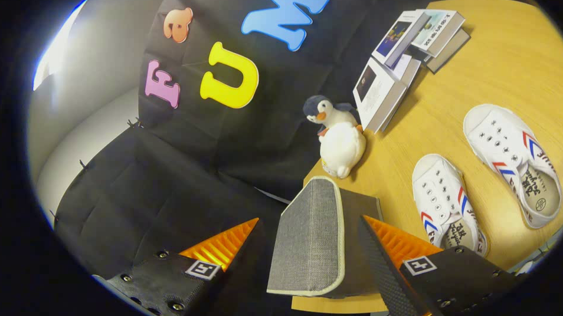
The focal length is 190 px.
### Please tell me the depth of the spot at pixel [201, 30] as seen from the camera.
That's 0.722 m.

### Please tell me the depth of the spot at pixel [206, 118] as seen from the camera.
That's 1.065 m.

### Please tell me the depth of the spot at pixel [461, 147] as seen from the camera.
That's 0.218 m.

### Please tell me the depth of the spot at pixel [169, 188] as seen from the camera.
That's 1.024 m.

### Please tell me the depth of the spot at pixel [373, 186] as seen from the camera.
That's 0.443 m.

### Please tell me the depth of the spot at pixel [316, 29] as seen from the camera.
That's 0.636 m.

